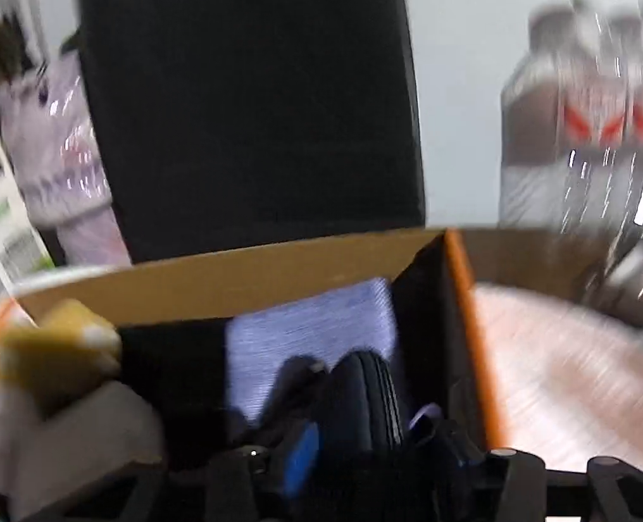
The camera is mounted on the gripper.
Q: The spot at pixel 188,109 — depth? Use cm. No need to be exact.
A: 33 centimeters
Q: Please report the distance between the lens and the spot at pixel 503,35. Use cm. No need to be exact.
A: 34 centimeters
Q: What distance separates the spot at pixel 218,202 from the camera? Use cm. No need to be exact.
A: 37 centimeters
Q: Find out if the spot at pixel 190,183 is farther than 56 centimeters from the camera
True or false?
A: false
